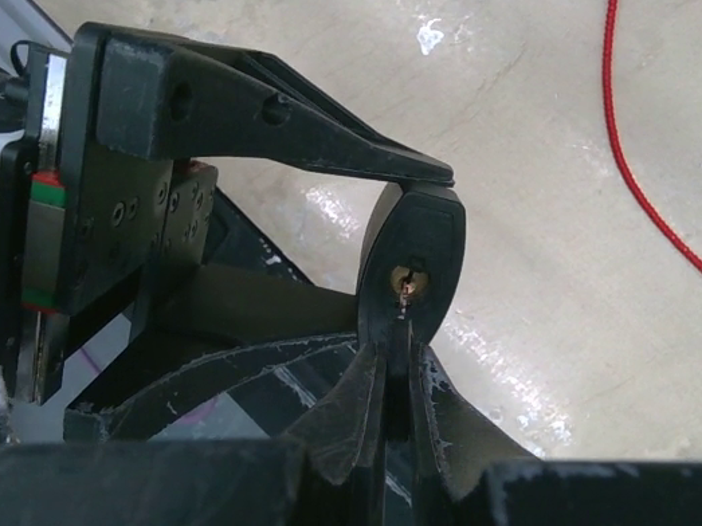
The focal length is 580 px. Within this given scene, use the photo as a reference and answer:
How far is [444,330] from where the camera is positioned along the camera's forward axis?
0.41 metres

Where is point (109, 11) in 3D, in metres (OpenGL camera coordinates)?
(-0.176, 0.185, -0.443)

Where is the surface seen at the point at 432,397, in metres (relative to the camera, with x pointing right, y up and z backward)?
(0.014, -0.023, -0.101)

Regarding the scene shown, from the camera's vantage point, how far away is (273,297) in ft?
0.69

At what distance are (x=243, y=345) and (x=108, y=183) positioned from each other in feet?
0.22

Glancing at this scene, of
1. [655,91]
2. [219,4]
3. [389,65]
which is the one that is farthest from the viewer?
[219,4]

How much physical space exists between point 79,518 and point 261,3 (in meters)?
0.42

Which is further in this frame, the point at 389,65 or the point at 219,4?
the point at 219,4

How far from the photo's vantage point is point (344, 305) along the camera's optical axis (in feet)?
0.71

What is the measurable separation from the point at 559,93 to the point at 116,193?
0.30 m

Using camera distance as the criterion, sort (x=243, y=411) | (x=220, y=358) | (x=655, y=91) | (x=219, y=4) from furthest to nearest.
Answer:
(x=243, y=411) → (x=219, y=4) → (x=655, y=91) → (x=220, y=358)

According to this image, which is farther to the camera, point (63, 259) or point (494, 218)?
point (494, 218)

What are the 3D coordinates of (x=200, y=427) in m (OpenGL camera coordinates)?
(-0.118, -0.130, -0.474)

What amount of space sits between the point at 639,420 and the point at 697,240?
0.415 ft

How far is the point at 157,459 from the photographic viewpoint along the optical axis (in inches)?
1.33

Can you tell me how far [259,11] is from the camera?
40.7 cm

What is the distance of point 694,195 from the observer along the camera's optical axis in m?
0.34

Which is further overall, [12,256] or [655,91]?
[655,91]

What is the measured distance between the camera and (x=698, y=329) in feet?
1.16

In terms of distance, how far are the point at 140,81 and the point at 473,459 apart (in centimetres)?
8.9

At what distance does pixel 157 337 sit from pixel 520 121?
278 millimetres

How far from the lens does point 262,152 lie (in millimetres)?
150

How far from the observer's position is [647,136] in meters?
0.34
